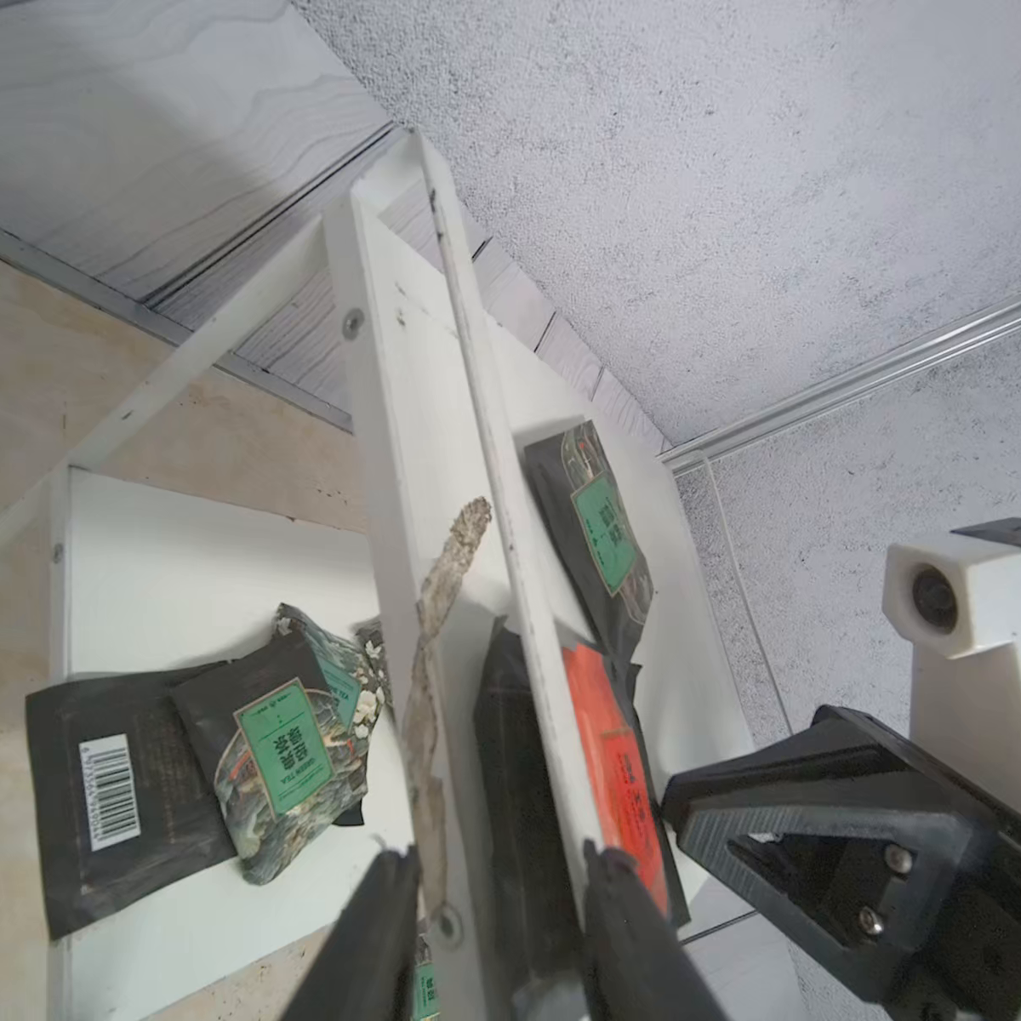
The width across the green label @ column 276, row 721 works out to 32 millimetres.
